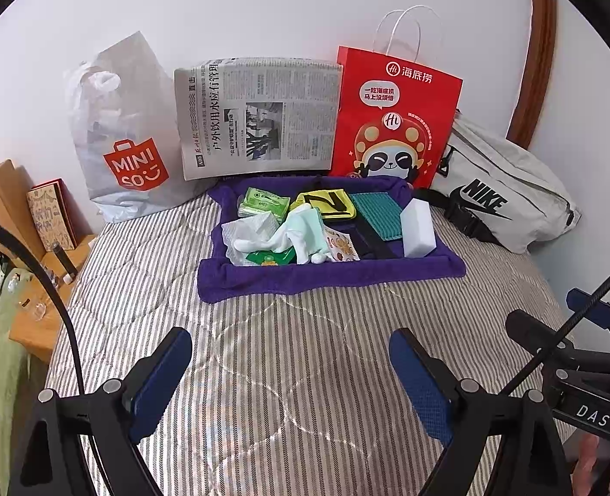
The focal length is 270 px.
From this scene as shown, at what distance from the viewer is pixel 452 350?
0.952 ft

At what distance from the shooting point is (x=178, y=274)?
0.340 meters

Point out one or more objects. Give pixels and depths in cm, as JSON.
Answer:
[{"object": "teal cloth", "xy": [377, 215], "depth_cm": 43.2}, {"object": "white sponge block", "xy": [418, 228], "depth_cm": 36.1}, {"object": "striped bedcover", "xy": [295, 368], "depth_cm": 26.6}, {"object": "purple towel", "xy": [330, 275], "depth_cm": 33.3}, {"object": "newspaper", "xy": [258, 117], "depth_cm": 39.6}, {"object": "mint sock", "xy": [301, 234], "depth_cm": 34.2}]

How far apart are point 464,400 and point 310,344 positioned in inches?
9.41

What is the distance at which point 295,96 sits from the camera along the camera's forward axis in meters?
0.380

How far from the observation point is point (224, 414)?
21.9cm

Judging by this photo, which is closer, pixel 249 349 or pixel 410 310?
pixel 249 349

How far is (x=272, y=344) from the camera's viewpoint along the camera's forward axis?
0.935 feet

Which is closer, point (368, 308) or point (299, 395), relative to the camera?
point (299, 395)

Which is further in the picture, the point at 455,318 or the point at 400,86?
the point at 400,86

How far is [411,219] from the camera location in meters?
0.386

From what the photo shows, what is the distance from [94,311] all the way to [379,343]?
38.4 centimetres

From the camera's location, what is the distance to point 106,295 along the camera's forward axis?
0.296m

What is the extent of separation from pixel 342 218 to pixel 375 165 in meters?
0.148

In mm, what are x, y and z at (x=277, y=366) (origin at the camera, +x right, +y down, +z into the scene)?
(-29, 128, 267)

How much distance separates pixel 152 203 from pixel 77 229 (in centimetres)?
45.7

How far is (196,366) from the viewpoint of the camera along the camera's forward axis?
254 mm

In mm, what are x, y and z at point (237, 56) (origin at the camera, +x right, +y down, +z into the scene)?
(-115, -346, 377)
